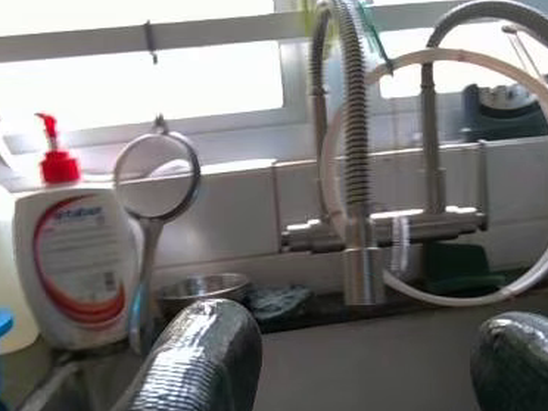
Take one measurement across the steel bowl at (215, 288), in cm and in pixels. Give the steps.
Actual span ≈ 8.2 cm
Edges: (160, 301), (249, 281)
Span in pixels = √((249 - 160)² + (301 - 281)²) = 91 px
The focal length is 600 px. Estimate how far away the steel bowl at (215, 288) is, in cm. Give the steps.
Depth = focal length · actual span / span in pixels = 600 · 8.2 / 91 = 54.1 cm
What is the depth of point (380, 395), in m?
0.56
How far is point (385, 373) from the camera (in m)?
0.56
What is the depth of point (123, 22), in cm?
54.4
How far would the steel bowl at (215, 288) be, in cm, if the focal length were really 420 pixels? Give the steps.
Depth = focal length · actual span / span in pixels = 420 · 8.2 / 91 = 37.8 cm
